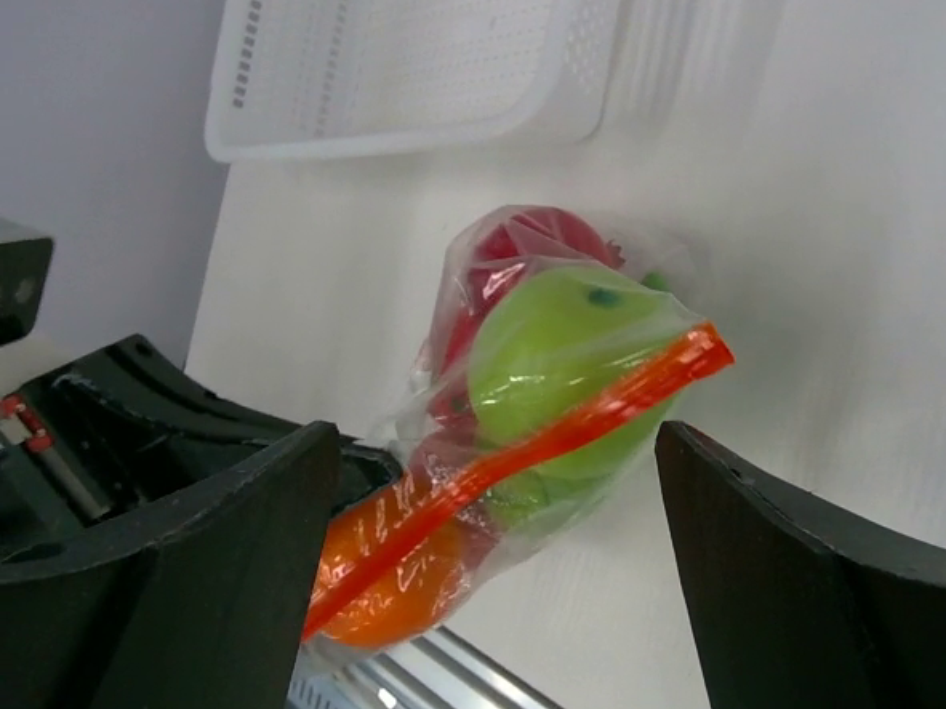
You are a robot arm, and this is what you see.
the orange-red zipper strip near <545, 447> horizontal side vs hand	right
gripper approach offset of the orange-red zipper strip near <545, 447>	0.03 m
